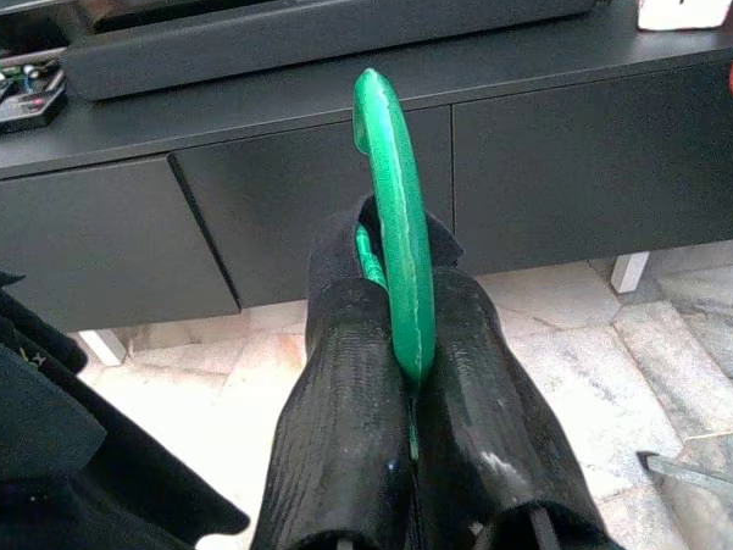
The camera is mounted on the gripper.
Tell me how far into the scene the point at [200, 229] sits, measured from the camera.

Close to 733 mm.

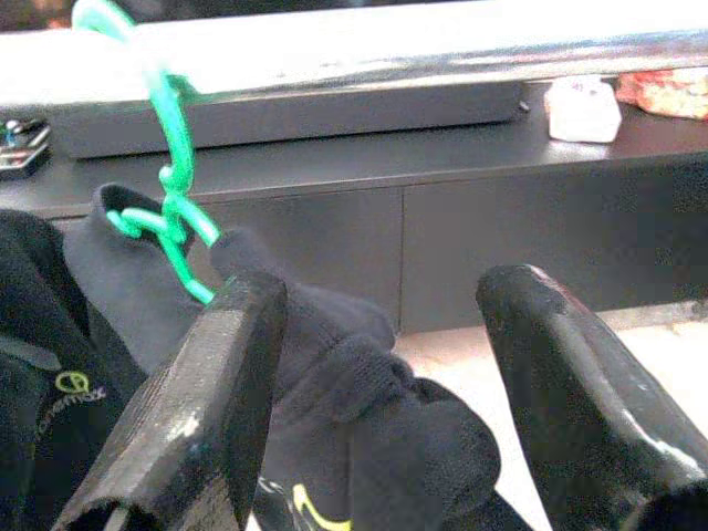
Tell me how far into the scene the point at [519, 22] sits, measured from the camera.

Close to 103 mm.

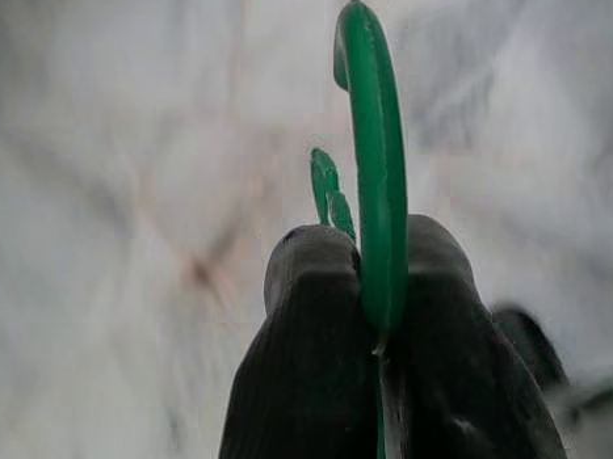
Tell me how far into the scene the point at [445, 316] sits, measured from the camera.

Close to 62 mm.

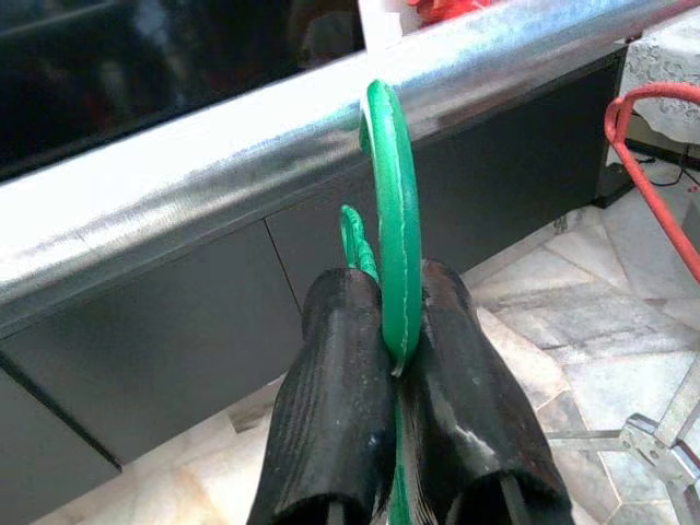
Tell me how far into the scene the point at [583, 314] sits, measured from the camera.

Close to 1047 mm.

